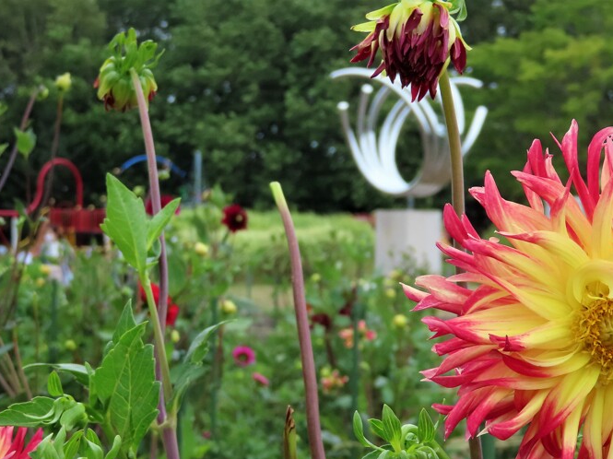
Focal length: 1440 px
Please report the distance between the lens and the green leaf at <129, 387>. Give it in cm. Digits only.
71.3

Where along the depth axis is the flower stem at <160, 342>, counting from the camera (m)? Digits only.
0.809

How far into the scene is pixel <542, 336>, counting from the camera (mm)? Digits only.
728

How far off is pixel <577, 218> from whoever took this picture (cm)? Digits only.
74.2

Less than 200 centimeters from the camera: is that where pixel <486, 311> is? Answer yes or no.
yes

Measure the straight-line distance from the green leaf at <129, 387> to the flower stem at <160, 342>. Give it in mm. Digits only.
98

